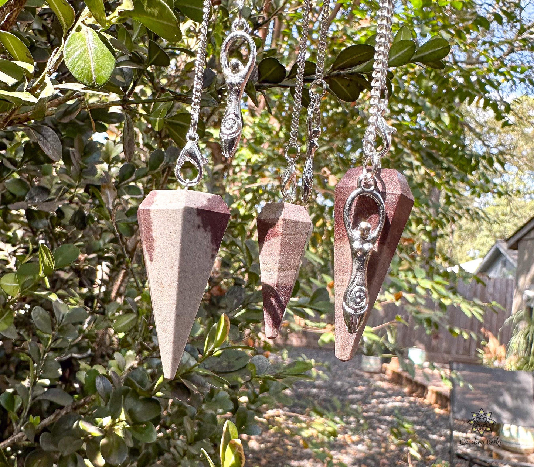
**Question:** Tell me how far into the scene the silver goddess charm at (360, 257) sits, measured from the camera. Answer in m. Digits only.
**Answer:** 0.145

**Question:** The silver goddess charm at (360, 257) length? Answer in m. Digits only.
**Answer:** 0.028

**Question:** Give me the longest visible dimension of the faceted cone stone at (381, 247). Answer in m. Digits only.
**Answer:** 0.038

**Question:** Tell me the distance between the faceted cone stone at (381, 247) and the silver goddess charm at (360, 257). Answer in m. Digits only.
**Answer:** 0.009

